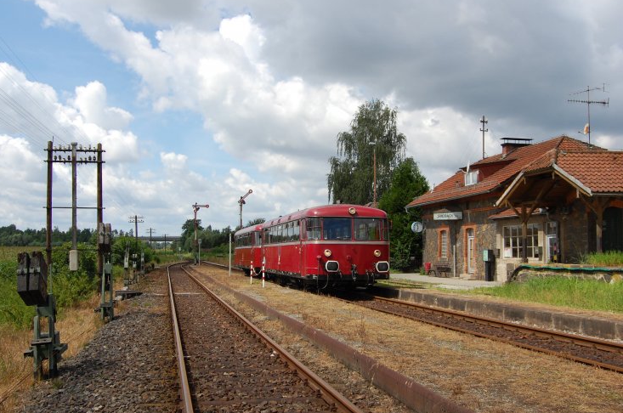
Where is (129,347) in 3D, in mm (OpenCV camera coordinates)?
(-3070, 2374, 10427)

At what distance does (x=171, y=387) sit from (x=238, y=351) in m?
2.45

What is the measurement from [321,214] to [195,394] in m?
12.6

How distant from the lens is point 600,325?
35.6ft

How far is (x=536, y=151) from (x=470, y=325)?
17739 mm

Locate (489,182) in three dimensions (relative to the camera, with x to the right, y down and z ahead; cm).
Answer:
(776, -105, 2681)

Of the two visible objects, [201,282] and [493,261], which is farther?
[201,282]

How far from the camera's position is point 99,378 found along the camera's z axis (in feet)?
25.9

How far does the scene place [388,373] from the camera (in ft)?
22.1

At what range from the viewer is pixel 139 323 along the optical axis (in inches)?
548

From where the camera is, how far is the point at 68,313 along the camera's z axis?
17.2 meters

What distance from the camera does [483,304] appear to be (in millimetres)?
14595

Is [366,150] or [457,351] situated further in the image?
[366,150]

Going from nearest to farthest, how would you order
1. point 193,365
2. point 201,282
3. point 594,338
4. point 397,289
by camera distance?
1. point 193,365
2. point 594,338
3. point 397,289
4. point 201,282

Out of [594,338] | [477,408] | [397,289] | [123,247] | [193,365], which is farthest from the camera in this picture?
[123,247]

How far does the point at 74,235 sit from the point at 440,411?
835 inches

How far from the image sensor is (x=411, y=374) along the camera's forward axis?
708 centimetres

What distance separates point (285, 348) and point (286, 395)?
291 cm

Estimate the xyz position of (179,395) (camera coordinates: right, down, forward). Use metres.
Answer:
(-1.45, 2.09, 6.82)

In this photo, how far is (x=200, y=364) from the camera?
8654 millimetres

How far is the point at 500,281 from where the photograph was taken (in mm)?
23961

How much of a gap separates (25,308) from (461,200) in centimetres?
1944

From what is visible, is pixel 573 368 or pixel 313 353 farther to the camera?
pixel 313 353
